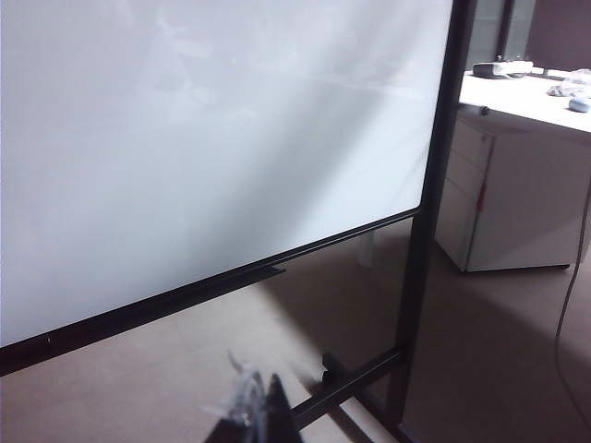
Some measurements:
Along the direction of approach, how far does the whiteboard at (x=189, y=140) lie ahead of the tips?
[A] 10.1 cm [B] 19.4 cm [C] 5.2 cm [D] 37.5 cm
[D]
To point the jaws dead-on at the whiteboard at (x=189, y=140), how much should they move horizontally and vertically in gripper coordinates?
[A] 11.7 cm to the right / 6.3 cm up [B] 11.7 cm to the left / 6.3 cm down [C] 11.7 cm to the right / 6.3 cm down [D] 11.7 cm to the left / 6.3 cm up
[B]
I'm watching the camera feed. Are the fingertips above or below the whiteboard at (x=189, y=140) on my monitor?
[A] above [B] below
[B]
